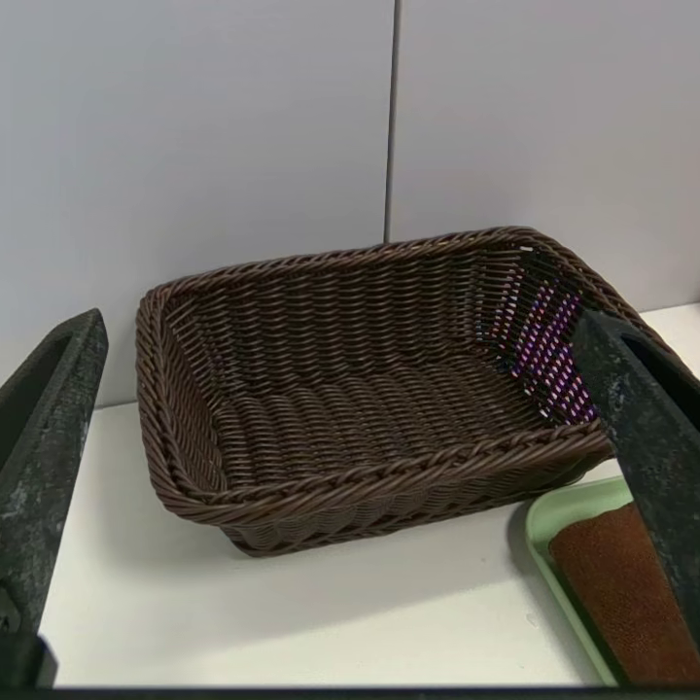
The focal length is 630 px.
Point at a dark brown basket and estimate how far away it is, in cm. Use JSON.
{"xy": [365, 406], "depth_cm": 46.2}
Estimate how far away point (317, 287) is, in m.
0.447
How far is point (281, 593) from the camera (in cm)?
36.5
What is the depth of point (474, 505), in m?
0.383
